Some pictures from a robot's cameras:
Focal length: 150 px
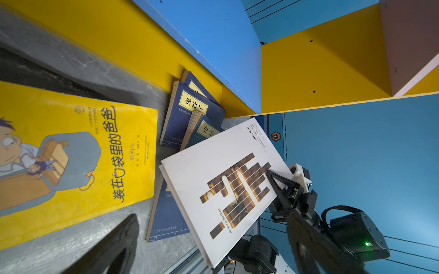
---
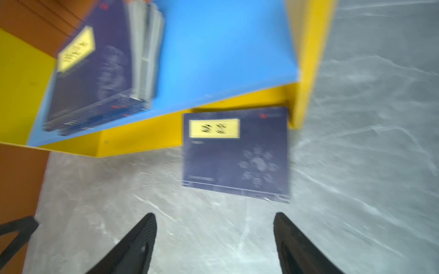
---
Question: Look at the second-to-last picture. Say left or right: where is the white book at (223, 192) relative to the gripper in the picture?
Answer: right

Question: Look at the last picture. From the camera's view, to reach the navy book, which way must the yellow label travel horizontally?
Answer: right

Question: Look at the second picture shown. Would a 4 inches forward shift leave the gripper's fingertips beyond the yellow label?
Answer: no

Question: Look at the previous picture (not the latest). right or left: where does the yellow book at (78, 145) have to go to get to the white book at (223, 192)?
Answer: right

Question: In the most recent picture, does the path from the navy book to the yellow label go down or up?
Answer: up

